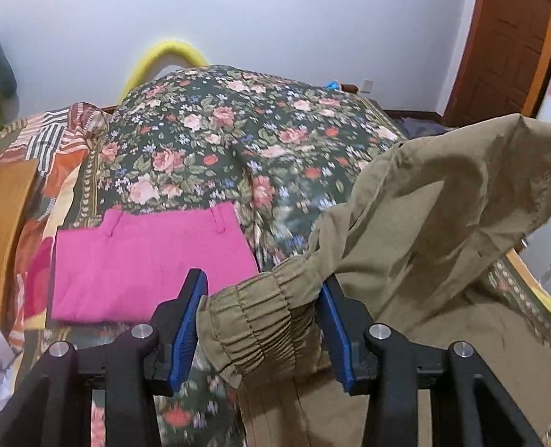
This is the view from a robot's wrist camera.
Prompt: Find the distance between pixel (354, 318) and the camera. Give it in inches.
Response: 3.3 in.

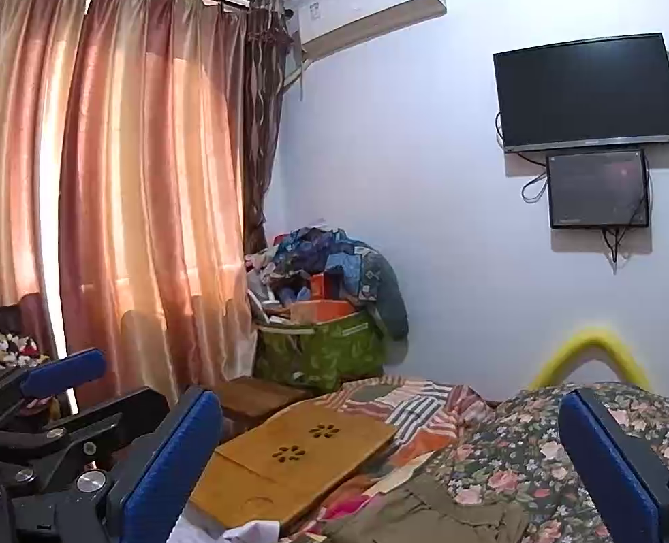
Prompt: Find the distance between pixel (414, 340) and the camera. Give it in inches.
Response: 77.2 in.

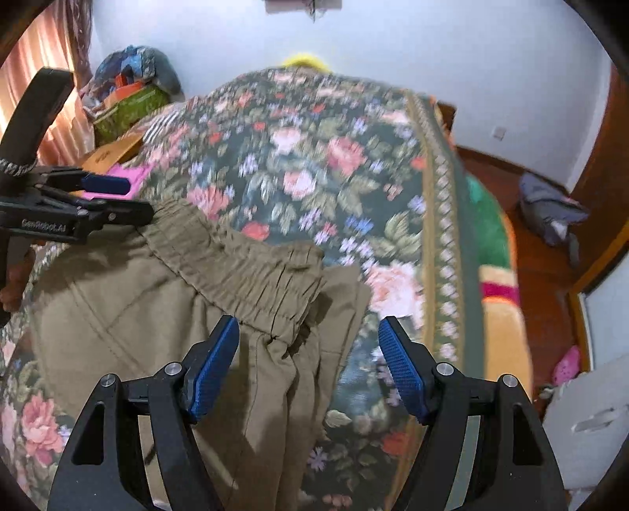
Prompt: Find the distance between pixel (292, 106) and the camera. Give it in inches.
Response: 15.6 in.

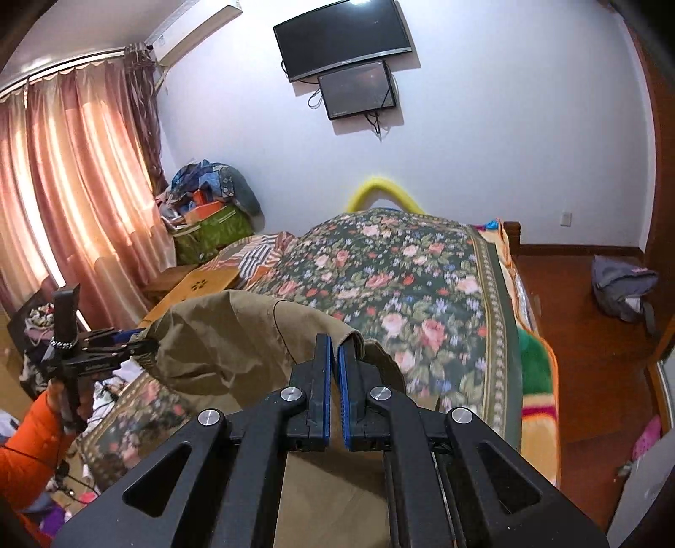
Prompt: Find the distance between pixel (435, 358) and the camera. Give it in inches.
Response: 14.7 in.

